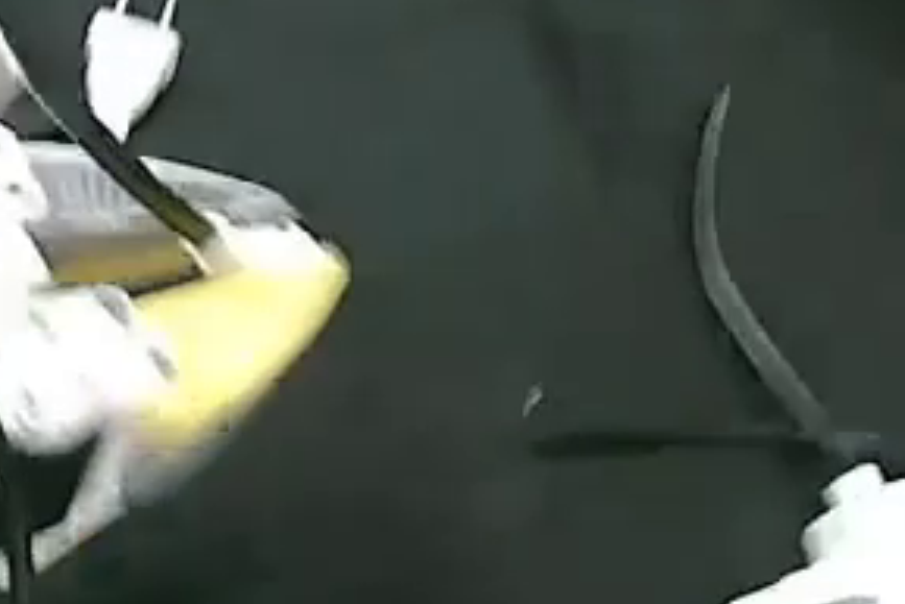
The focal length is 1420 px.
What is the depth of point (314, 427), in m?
0.385
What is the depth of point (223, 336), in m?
0.263
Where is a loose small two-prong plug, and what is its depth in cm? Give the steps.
Position in the image: (133, 45)
Edges: (88, 21), (171, 83)
Span in the image = sqrt((171 - 88)^2 + (83 - 21)^2) = 104 px
Actual span: about 2.9 cm
Distance from the camera = focal length * actual span / span in the image = 1420 * 2.9 / 104 = 39.6 cm
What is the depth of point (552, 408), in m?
0.402
